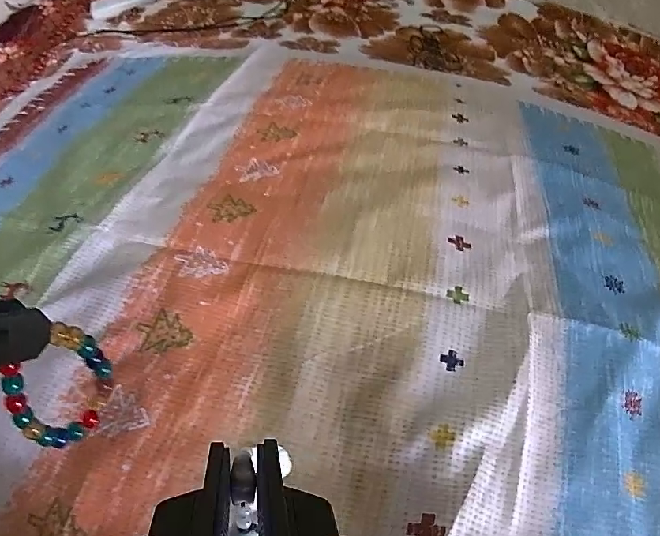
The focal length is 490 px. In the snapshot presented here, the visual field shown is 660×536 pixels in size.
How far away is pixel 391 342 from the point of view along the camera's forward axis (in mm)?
312

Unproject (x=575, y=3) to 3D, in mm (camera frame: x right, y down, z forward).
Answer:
(508, -541, 778)

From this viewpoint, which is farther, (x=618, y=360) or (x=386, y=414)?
(x=618, y=360)

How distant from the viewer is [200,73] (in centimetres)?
62.1

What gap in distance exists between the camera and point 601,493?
0.241 m

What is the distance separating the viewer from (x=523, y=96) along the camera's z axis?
24.66 inches

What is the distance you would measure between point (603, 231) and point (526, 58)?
1.415ft

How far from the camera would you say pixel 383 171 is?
0.453m

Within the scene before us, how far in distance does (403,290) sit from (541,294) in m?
0.111

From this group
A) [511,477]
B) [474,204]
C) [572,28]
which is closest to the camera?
[511,477]

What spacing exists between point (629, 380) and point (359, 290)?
0.211 metres

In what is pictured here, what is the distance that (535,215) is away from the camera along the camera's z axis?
1.387ft

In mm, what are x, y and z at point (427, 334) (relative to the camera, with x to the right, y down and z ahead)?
(66, 43, 318)

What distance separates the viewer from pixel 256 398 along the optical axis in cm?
28.0

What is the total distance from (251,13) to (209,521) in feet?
2.909

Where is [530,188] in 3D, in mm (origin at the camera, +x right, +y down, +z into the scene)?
(202, -84, 454)

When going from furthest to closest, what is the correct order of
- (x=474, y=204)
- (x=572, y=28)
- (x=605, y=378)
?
(x=572, y=28), (x=474, y=204), (x=605, y=378)

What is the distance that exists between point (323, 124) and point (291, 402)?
1.103 feet

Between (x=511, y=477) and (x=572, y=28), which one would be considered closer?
(x=511, y=477)

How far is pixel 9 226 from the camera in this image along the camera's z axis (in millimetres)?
388

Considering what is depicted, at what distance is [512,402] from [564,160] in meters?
0.343

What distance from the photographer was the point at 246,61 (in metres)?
0.647

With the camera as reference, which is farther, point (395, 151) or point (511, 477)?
point (395, 151)
